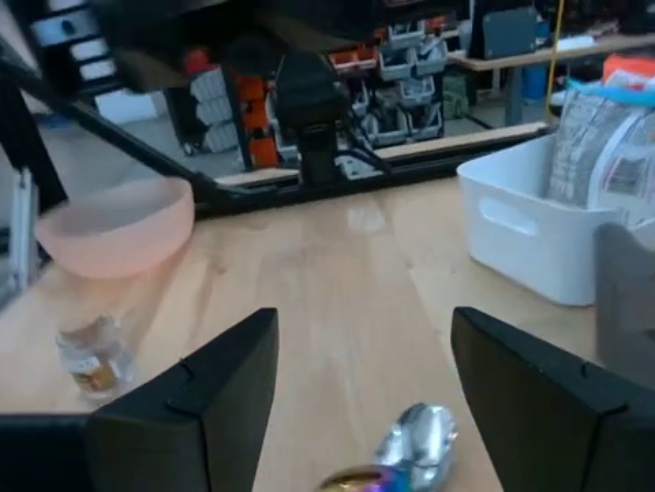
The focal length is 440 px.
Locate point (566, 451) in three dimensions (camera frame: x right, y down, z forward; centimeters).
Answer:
(3.5, 3.0, 6.4)

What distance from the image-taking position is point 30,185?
1.769ft

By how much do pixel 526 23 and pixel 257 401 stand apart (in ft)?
7.475

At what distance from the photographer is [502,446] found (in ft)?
0.270

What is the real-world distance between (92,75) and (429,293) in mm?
281

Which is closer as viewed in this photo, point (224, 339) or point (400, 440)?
point (224, 339)

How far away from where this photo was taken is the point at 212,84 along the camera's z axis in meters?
2.503

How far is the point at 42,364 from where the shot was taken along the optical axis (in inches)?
14.21

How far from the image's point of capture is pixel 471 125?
11.728 feet

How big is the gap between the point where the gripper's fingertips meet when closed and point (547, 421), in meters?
0.049

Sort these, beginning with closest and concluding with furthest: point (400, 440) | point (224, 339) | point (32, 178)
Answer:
point (224, 339)
point (400, 440)
point (32, 178)

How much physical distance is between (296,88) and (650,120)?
0.350 m

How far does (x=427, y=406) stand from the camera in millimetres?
233

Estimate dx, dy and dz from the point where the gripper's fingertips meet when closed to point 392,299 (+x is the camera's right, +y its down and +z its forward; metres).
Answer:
(0.045, 0.026, 0.257)

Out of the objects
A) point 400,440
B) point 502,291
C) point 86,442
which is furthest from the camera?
point 502,291

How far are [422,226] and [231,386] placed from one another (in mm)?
429

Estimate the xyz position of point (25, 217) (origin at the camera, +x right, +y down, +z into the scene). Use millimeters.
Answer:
(-369, -34, 526)

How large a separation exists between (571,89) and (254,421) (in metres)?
0.418

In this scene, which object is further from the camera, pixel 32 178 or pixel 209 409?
pixel 32 178

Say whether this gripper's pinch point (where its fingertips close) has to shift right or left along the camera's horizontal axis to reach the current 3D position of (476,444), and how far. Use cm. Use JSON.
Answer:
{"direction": "right", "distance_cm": 7.1}

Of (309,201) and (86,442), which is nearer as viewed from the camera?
(86,442)

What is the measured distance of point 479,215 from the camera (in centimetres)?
36.4

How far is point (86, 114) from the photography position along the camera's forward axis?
520 millimetres

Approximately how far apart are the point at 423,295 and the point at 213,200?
0.332 m

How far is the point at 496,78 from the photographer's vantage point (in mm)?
3993

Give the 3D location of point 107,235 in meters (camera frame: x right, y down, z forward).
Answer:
(-0.221, -0.010, 0.436)

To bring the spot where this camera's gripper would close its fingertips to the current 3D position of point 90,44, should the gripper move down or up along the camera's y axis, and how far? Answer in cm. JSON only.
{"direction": "up", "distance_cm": 10.6}
